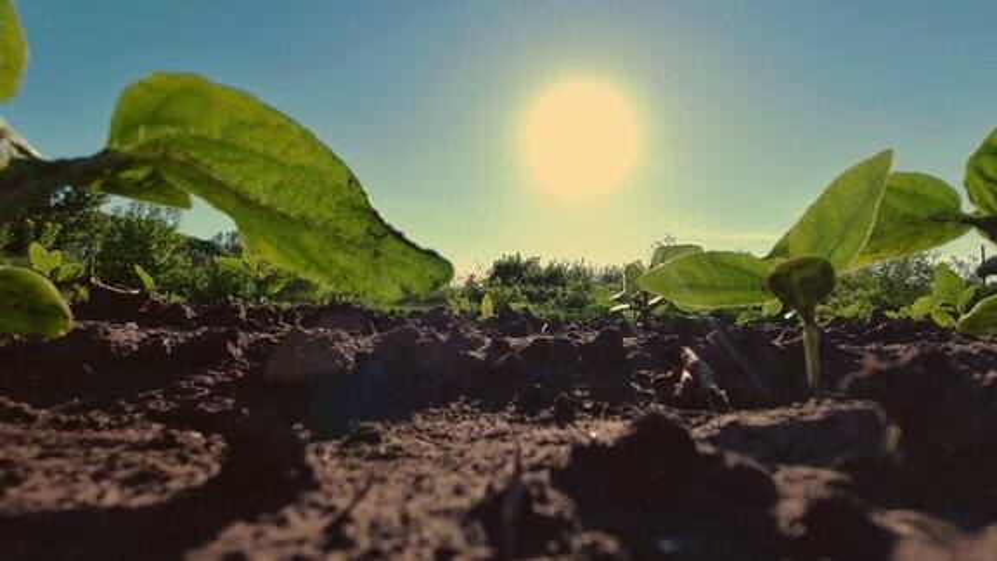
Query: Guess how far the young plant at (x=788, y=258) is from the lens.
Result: 15.8 inches
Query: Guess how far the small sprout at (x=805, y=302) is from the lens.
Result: 14.9 inches
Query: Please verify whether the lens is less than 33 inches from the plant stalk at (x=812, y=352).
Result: Yes
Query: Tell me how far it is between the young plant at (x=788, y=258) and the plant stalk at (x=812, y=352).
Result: 1.4 inches
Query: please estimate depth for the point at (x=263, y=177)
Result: 13.5 inches
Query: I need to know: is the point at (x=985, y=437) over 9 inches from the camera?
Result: Yes
